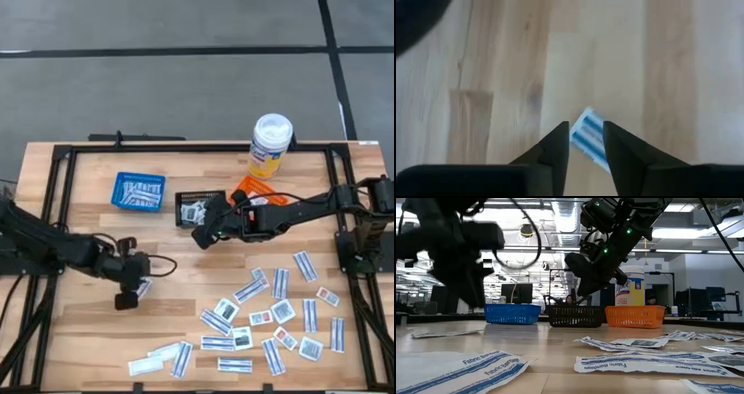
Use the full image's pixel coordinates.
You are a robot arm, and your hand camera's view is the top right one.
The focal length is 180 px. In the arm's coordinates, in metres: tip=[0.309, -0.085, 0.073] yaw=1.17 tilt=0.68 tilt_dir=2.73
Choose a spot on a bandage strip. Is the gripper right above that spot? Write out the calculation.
Bandage strip: at (587, 137)
Spot straight below the gripper: (583, 137)
Gap right in the picture ≈ 0.004 m
Gap up in the picture ≈ 0.000 m
Picture right, in the arm's axes = (cos(yaw), sin(yaw)) = (cos(1.17), sin(1.17)) = (0.390, 0.921)
Picture up, in the arm's axes = (-sin(yaw), cos(yaw)) = (-0.921, 0.390)
Move = gap right × picture right + gap up × picture up = 0.004 × (0.390, 0.921) + 0.000 × (-0.921, 0.390) = (0.002, 0.004) m
Goal = tip + move = (0.309, -0.085) + (0.002, 0.004) = (0.311, -0.081) m
Length of the move = √(0.002² + 0.004²) = 0.004 m
Lined up (within 0.02 m)? 0.004 < 0.02, so yes
